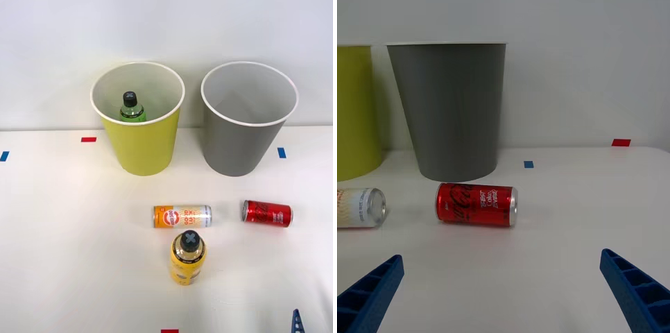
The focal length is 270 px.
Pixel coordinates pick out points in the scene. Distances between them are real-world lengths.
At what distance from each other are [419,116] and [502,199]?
0.702 ft

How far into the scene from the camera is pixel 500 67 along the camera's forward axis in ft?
1.544

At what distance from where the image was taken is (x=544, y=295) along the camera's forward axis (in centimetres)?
26.4

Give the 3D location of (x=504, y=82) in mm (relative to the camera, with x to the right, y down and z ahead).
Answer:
(2, -186, 611)

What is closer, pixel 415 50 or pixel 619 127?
pixel 415 50

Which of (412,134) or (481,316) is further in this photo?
(412,134)

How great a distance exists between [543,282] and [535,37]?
48.8cm

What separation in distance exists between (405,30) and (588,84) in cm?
40.3

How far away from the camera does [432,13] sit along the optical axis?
0.550 meters

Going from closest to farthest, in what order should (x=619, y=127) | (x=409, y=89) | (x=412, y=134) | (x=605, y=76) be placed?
1. (x=409, y=89)
2. (x=412, y=134)
3. (x=605, y=76)
4. (x=619, y=127)

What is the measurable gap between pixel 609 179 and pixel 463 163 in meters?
0.272

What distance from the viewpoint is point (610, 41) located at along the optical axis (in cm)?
58.0

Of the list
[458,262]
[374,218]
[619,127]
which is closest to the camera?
[458,262]

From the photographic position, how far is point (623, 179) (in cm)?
50.9

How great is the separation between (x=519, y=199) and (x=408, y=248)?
18.6 cm

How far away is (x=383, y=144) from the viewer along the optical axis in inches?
25.83

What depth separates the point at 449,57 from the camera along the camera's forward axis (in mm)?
400

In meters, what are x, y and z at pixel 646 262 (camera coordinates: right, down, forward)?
(0.163, 0.110, 0.305)

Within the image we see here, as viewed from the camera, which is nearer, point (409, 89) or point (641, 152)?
point (409, 89)

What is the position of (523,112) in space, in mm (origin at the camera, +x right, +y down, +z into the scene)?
(46, -125, 643)

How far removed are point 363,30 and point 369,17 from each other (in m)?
0.029

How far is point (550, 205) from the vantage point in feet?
1.384

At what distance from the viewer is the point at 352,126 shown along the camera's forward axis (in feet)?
1.584
